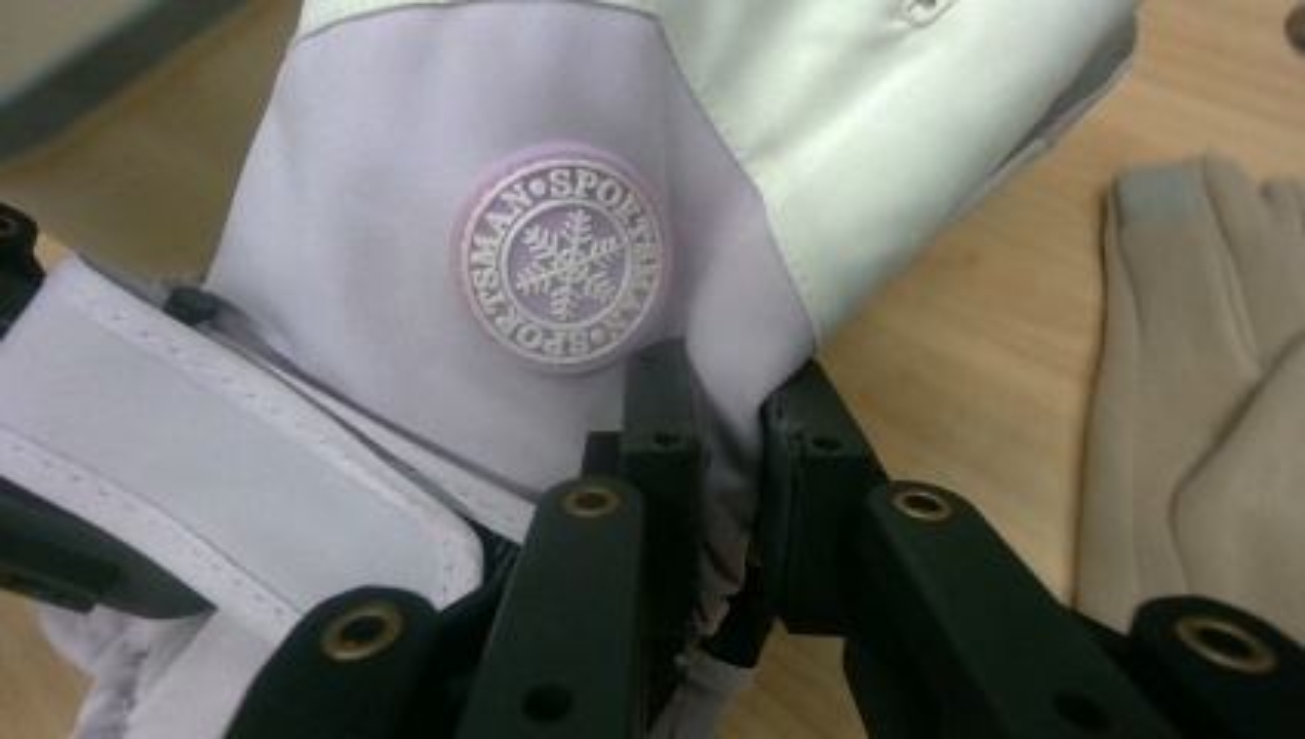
(1) Does a 0.01 metres opening suffice to grasp the round snowflake badge across its width?
Solution: no
(2) Could you figure out which of the beige cloth garment and the round snowflake badge is farther away?
Solution: the beige cloth garment
(3) So how far is the round snowflake badge near [564, 260] from the beige cloth garment near [1192, 469], in m?
Solution: 0.173 metres
